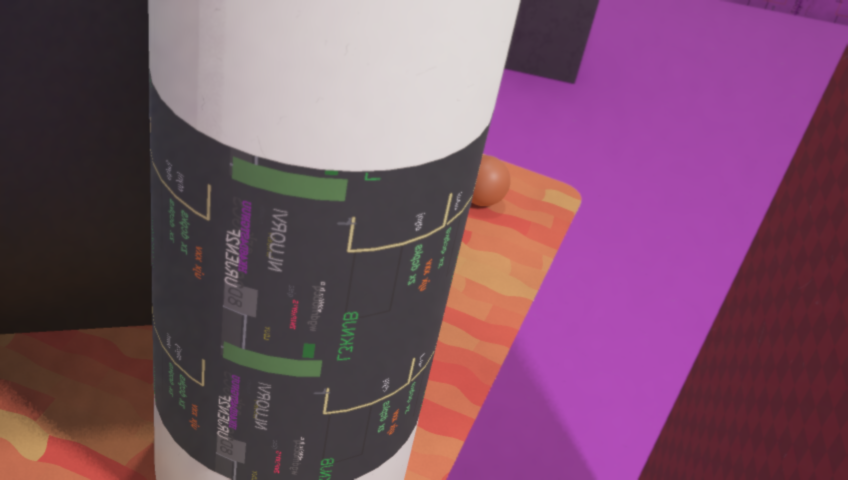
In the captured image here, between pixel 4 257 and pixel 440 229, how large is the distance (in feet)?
0.607

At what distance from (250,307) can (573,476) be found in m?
1.173

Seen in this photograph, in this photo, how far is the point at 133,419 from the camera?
0.339 m

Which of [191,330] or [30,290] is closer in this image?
[191,330]

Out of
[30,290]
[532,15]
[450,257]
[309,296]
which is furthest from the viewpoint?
[532,15]

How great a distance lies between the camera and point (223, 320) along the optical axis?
0.242 meters

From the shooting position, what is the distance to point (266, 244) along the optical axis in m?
0.223

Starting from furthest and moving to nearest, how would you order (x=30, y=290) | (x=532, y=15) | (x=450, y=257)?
1. (x=532, y=15)
2. (x=30, y=290)
3. (x=450, y=257)

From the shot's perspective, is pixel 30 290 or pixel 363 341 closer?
pixel 363 341

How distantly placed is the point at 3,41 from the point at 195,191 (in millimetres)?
112

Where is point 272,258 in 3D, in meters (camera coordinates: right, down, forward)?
(-0.036, 0.004, 0.225)

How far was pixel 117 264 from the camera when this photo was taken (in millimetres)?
354

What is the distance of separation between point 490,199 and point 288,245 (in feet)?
0.840

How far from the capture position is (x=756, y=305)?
3.007ft

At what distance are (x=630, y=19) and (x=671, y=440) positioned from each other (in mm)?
1824

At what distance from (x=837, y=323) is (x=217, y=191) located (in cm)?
63.4

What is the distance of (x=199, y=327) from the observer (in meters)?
0.248

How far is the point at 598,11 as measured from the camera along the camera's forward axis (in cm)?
268.5

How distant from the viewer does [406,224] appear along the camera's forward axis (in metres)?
0.227

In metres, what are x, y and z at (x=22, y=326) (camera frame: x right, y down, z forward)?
(-0.154, 0.033, 0.361)

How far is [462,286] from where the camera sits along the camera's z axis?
0.429 meters

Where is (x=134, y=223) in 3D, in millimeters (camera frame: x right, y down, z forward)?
(-106, -6, 344)

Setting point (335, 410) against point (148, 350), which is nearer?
point (335, 410)
